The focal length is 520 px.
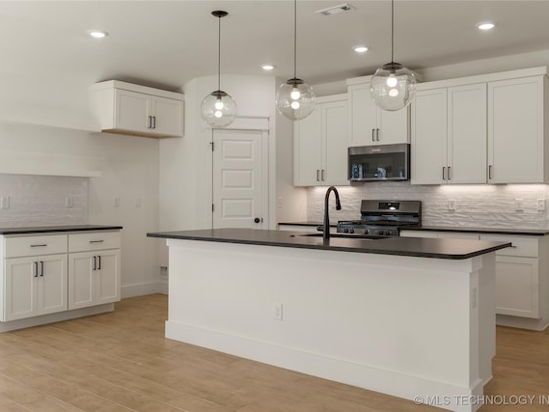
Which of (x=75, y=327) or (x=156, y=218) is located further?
(x=156, y=218)

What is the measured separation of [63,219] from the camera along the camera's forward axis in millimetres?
5893

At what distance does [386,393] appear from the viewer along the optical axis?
3254 millimetres

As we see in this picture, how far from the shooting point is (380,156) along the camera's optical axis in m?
5.91

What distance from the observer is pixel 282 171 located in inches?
258

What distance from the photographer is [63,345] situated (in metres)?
4.38

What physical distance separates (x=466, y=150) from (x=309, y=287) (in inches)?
106

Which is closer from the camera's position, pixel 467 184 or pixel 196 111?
pixel 467 184

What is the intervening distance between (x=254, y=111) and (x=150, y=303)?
262 cm

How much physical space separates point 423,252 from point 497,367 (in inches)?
57.3

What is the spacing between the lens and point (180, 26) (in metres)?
4.55

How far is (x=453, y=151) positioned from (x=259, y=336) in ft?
9.70

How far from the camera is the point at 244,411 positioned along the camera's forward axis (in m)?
2.99

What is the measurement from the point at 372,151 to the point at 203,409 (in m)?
3.77

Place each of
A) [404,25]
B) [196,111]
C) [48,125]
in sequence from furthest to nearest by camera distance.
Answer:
[196,111] → [48,125] → [404,25]

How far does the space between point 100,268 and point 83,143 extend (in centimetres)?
157

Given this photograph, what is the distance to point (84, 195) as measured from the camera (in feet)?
20.0

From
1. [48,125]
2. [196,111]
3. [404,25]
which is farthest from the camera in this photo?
[196,111]

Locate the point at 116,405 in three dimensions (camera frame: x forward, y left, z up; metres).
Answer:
(3.09, 0.94, -1.18)

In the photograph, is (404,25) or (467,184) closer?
(404,25)

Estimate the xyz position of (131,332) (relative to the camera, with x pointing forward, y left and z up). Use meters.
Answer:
(4.80, 1.31, -1.16)

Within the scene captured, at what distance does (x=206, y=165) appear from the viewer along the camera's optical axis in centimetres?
640

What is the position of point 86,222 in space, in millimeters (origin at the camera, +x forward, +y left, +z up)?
(6125, 2204, -192)
